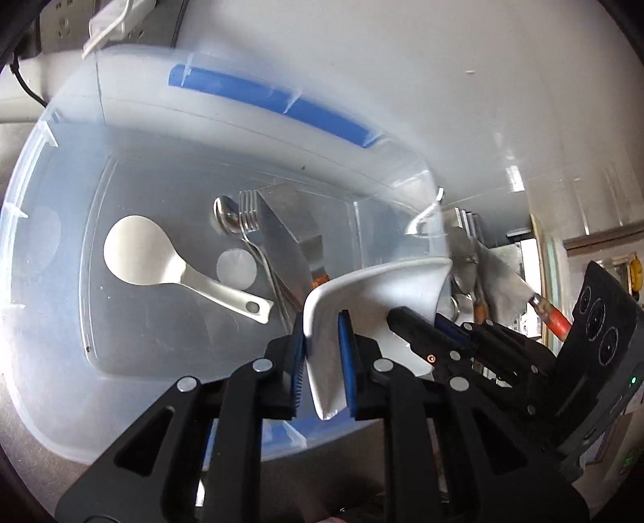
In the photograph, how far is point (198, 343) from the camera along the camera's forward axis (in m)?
0.23

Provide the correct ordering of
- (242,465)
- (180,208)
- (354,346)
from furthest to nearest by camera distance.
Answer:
(180,208), (354,346), (242,465)

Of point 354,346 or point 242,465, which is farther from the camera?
point 354,346

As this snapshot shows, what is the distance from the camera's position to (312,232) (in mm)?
329

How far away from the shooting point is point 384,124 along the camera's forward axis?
0.25 metres

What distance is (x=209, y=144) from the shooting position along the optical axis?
0.26 m

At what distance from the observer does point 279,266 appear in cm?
29.7

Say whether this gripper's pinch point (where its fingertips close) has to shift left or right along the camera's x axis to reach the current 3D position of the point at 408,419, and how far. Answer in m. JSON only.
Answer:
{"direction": "right", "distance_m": 0.025}

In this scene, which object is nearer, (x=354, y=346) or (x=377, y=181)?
(x=354, y=346)

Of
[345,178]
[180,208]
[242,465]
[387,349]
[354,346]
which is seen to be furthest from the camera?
[345,178]

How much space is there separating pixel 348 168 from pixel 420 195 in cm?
11.1

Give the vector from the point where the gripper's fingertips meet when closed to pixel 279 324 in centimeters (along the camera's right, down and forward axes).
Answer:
(-4.7, 4.3, 15.9)

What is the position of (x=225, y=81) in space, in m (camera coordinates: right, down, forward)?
(-0.083, -0.159, 0.169)

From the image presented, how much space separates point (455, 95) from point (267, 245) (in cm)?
27.6

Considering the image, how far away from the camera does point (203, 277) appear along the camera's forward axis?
0.24 m

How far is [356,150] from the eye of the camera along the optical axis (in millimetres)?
294

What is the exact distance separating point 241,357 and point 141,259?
152mm

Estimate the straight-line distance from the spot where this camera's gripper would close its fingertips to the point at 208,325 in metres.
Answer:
0.17

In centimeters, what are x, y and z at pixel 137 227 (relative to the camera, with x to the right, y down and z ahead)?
(-18.5, -3.2, 20.4)

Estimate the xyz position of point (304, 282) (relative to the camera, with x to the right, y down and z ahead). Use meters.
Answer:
(-0.018, 0.028, 0.307)

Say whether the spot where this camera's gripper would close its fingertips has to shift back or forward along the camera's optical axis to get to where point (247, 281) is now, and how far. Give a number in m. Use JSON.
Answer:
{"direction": "forward", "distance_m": 0.145}

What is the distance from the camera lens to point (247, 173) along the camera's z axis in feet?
0.97

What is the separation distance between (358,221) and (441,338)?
0.29 m

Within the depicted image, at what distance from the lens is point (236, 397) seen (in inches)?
2.51

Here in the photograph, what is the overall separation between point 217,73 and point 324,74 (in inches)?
3.82

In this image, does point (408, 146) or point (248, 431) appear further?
point (408, 146)

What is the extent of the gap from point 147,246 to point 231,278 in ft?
0.33
